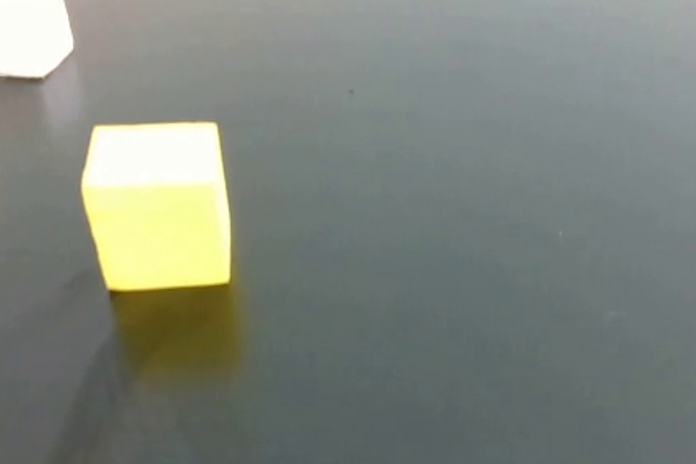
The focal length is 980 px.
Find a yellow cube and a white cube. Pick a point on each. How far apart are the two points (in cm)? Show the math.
Yellow cube: at (156, 206), depth ≈ 24.5 cm
White cube: at (10, 28), depth ≈ 34.4 cm
Gap in the image plane ≈ 10.7 cm
Depth gap = 34.4 − 24.5 = 9.9 cm
Total distance = √(gap in the image plane² + depth gap²) = √(10.7² + 9.9²) = 14.6 cm
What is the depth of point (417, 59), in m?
0.366
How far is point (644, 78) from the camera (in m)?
0.353
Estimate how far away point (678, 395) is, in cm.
23.0
